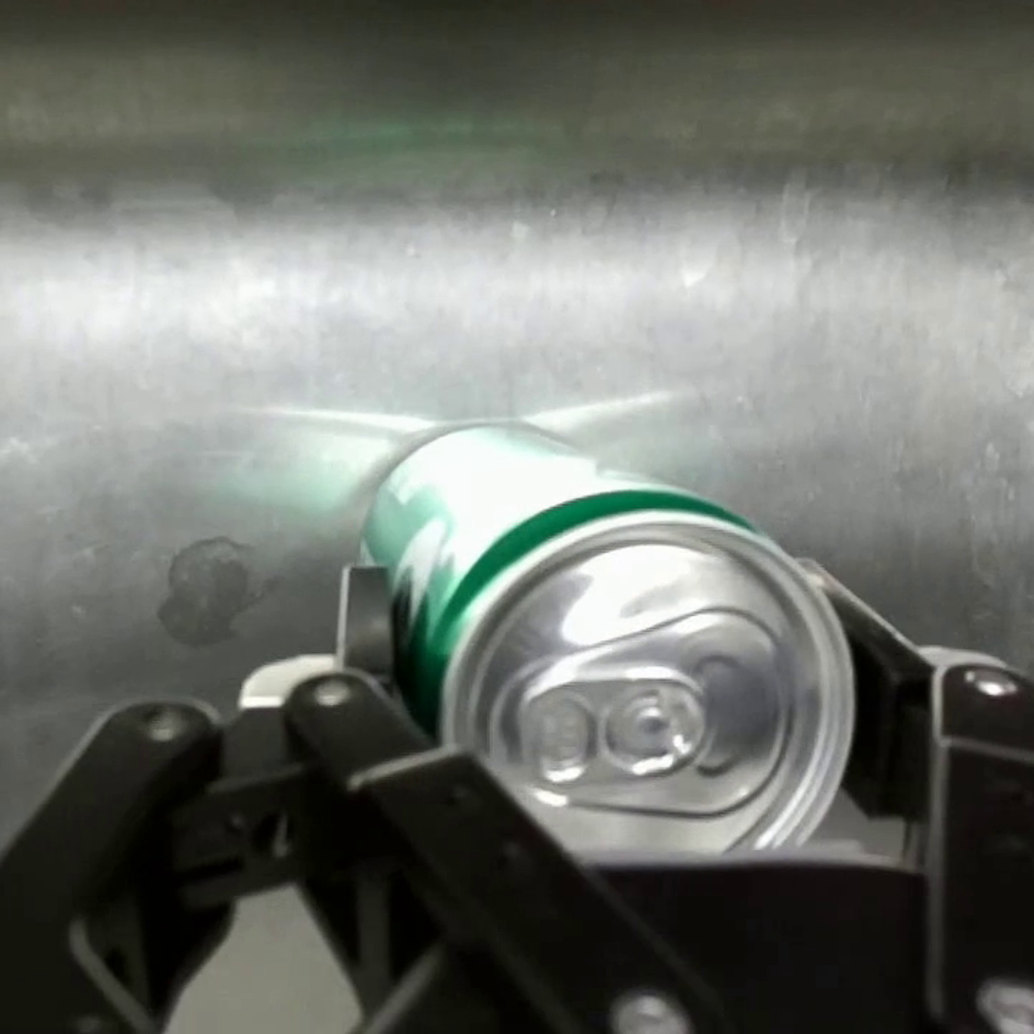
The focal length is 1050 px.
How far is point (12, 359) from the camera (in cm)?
21.2
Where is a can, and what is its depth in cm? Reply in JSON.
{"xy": [625, 655], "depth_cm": 14.0}
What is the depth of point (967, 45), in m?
0.22
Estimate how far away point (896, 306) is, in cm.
23.4
